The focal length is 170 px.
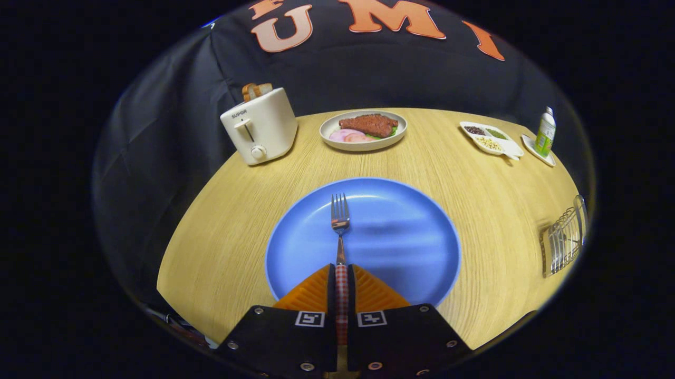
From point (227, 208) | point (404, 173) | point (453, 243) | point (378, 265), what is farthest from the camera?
point (227, 208)

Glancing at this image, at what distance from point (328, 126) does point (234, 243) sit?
1.248 ft

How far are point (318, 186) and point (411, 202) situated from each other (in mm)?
158

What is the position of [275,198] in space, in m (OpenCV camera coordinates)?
(-0.120, 0.004, 0.295)

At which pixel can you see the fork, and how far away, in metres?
(340, 221), 0.209 metres

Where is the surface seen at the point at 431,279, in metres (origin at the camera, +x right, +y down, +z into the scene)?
(0.094, 0.100, 0.143)

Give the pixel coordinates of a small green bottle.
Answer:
(545, 132)

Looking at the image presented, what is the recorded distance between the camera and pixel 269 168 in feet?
1.215

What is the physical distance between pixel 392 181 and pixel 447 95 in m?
0.585

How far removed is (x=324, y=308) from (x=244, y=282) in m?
0.178

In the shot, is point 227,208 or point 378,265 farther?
point 227,208

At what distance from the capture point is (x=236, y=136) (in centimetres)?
30.9

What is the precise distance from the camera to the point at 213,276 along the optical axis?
0.637ft

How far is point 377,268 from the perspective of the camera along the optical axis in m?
0.173

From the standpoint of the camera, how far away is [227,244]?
23.7 cm

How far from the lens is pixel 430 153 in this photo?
30.3 centimetres

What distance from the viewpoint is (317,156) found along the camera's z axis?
1.207 feet

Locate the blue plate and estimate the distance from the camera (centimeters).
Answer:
(401, 237), 19.3 centimeters

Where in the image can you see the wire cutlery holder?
(564, 242)

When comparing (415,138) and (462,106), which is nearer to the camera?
(415,138)

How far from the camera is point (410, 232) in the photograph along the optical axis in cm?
19.3

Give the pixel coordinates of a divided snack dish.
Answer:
(490, 138)

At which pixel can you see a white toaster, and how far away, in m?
(259,125), 0.304 m
